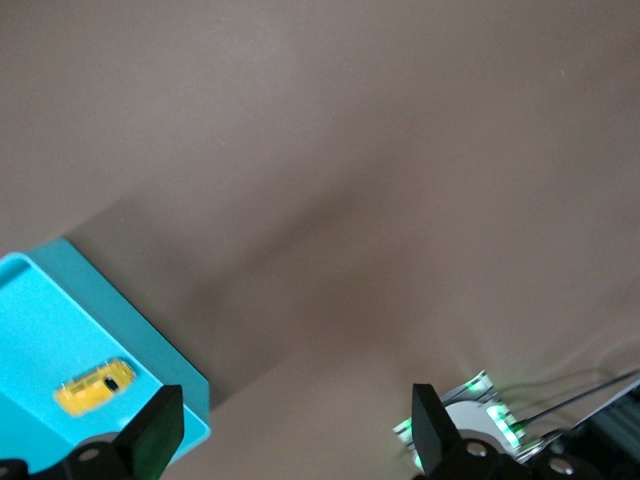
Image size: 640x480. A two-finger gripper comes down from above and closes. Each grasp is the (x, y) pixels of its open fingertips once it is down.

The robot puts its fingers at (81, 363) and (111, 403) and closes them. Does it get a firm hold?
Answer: Yes

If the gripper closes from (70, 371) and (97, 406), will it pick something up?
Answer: Yes

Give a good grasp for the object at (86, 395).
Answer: [[84, 362], [110, 402]]

